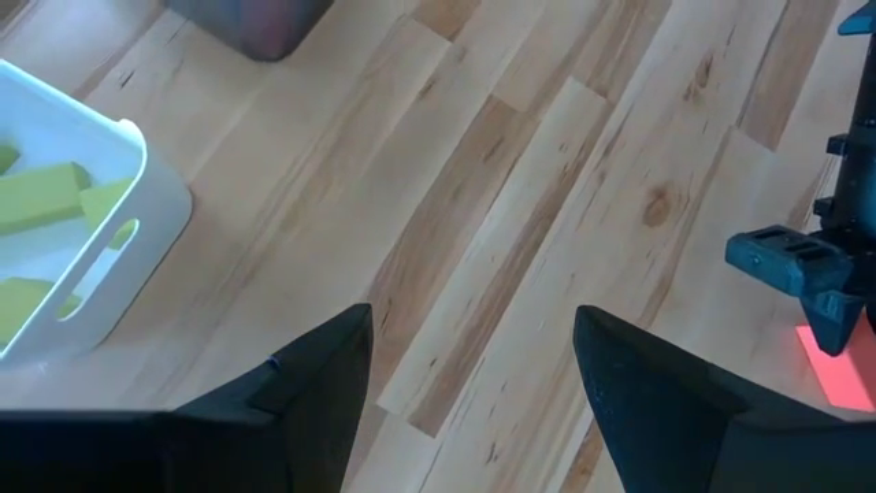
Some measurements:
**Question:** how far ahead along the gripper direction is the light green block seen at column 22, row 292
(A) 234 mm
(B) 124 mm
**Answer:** (B)

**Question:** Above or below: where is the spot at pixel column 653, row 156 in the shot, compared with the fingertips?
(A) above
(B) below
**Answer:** (A)

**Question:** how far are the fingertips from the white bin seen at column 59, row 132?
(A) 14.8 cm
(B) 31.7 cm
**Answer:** (B)

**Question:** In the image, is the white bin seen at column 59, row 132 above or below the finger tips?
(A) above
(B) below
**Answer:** (A)

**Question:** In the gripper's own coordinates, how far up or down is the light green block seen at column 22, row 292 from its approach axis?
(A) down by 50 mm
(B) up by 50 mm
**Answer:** (A)

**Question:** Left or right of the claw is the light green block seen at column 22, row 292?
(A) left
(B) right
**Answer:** (A)

